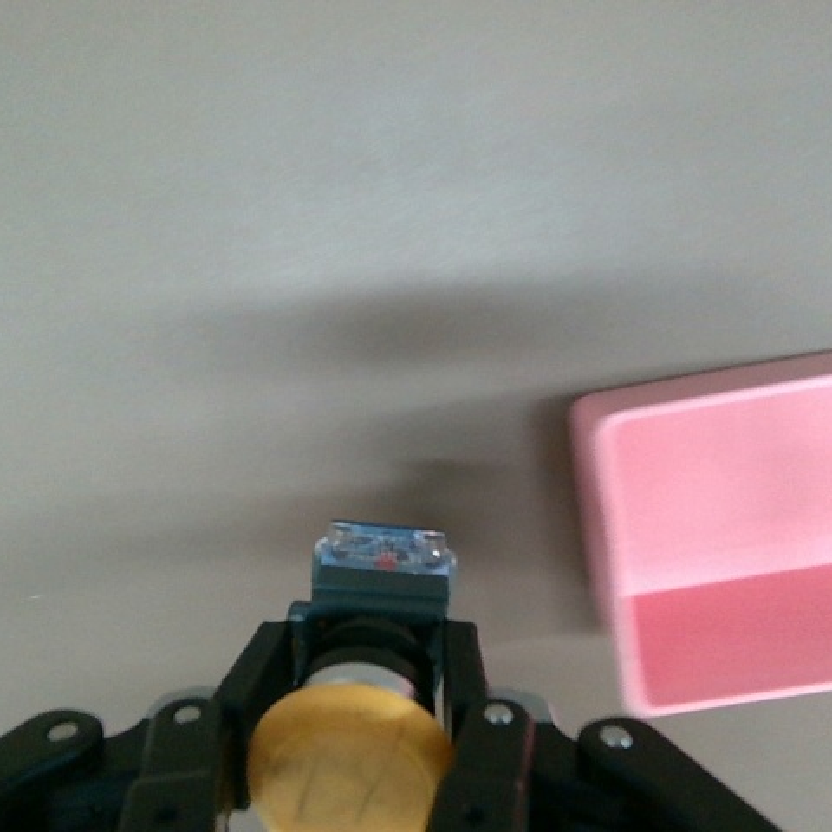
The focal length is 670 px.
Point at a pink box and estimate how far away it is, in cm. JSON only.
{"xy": [773, 507], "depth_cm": 28.8}
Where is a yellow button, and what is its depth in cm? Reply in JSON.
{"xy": [345, 758], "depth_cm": 11.6}
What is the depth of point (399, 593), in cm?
16.2
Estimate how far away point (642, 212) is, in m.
0.266
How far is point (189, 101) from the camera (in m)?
0.258
